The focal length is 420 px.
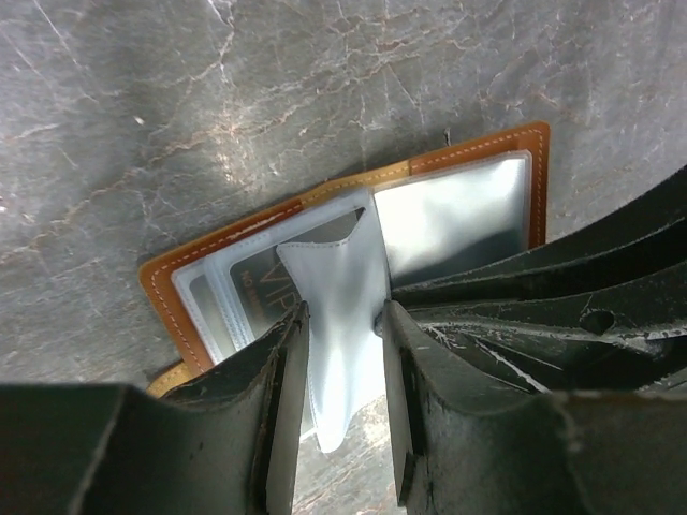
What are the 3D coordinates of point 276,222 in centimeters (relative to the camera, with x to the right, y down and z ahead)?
(-2.6, -1.3, 14.9)

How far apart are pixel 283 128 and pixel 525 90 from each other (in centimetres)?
11.7

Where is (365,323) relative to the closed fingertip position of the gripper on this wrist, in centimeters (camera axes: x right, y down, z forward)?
(0.9, 0.9, 3.5)

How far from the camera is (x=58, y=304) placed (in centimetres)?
12.3

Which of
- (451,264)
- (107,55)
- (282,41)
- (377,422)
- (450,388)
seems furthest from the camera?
(377,422)

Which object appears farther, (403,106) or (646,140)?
(646,140)

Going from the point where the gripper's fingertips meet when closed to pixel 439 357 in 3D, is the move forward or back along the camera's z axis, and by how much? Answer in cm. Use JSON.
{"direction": "back", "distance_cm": 5.5}

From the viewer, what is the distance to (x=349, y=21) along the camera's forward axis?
137mm

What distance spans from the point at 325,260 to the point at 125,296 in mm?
70

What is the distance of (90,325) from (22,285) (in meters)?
0.022

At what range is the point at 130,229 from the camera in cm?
12.6

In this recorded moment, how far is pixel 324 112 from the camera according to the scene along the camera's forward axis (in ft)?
0.470

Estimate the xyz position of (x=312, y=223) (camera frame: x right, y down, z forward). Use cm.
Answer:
(-1.4, -1.3, 15.8)

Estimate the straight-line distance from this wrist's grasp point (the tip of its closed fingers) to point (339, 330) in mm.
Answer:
31

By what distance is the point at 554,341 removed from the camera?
0.145 m

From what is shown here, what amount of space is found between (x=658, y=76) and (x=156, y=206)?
0.899ft

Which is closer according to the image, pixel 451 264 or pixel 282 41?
pixel 282 41

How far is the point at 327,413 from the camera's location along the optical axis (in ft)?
0.635

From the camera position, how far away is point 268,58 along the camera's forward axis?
0.128m

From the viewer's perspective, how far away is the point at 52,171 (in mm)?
111

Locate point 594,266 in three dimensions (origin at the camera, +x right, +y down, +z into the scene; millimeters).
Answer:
(83, 3, 142)

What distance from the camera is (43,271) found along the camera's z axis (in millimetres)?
118

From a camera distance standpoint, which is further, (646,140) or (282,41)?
(646,140)

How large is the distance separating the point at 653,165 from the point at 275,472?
30.1cm

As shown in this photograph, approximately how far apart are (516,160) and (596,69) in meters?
0.090

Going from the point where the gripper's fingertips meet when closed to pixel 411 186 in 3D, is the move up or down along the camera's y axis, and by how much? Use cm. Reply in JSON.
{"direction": "up", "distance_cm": 4.8}

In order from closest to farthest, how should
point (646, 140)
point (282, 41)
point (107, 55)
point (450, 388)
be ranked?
point (450, 388)
point (107, 55)
point (282, 41)
point (646, 140)
